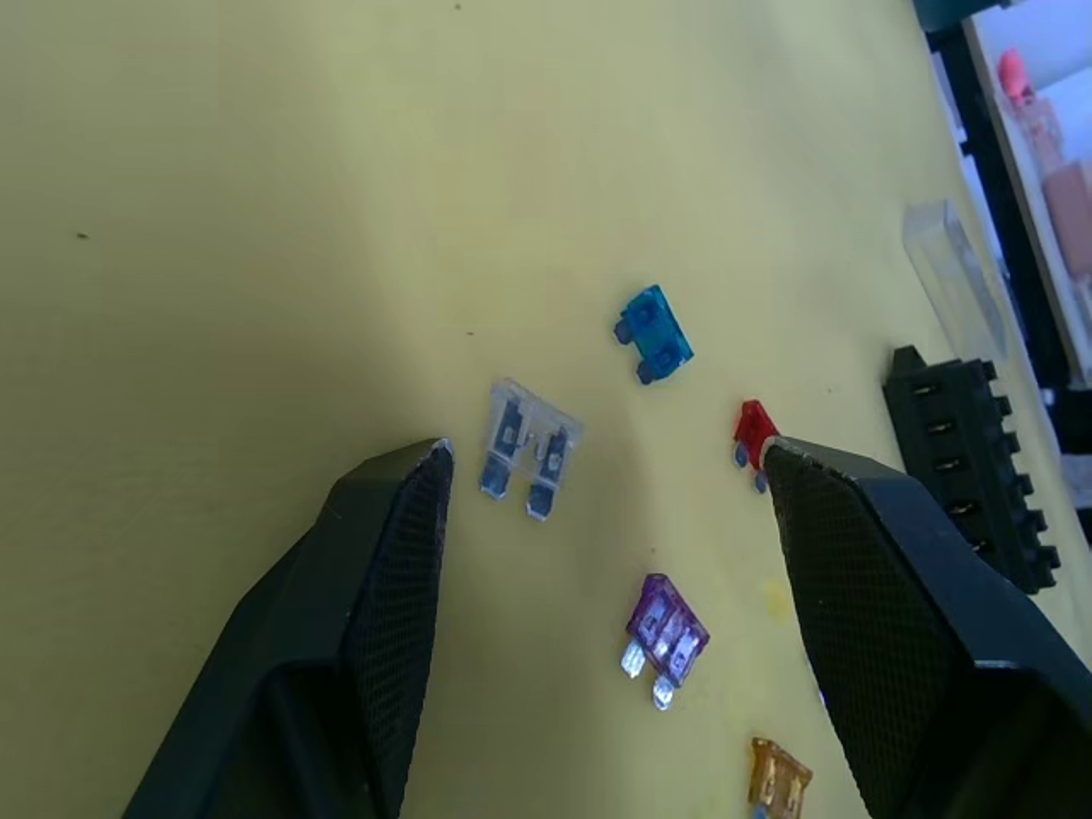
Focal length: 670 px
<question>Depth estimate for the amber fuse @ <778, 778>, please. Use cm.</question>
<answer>13.5</answer>
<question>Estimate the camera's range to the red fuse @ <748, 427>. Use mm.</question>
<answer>165</answer>
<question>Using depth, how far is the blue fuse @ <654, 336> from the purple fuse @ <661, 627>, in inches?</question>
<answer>2.2</answer>
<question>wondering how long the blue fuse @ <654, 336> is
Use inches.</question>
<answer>0.7</answer>
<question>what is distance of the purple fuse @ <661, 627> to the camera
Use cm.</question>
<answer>12.1</answer>
